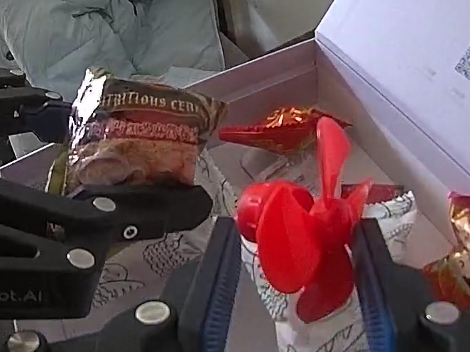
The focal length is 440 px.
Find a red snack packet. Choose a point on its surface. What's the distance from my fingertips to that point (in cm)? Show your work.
Where the fingertips would meet: pixel (298, 237), depth ≈ 12.9 cm
Red snack packet: pixel (284, 133), depth ≈ 24.1 cm
Forward = object depth - fingertip depth = 24.1 - 12.9 = 11.2 cm
Right of the fingertips ≈ -0.7 cm
Down from the fingertips ≈ -2.8 cm
Distance = sqrt(forward^2 + right^2 + down^2) = sqrt(11.2^2 + (-0.7)^2 + (-2.8)^2) = 11.6 cm
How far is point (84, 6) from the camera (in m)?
0.649
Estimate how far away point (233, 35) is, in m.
0.939
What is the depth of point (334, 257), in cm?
10.5
